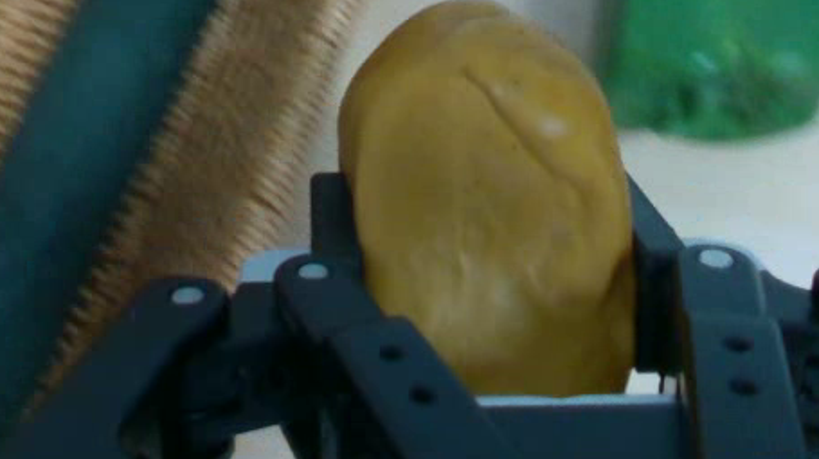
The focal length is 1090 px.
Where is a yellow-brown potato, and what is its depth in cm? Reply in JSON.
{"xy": [488, 197], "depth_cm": 15.9}
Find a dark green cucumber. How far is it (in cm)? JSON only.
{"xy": [94, 161], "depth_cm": 30.3}
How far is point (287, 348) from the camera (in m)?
0.144
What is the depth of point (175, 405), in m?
0.133
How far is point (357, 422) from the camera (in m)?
0.114
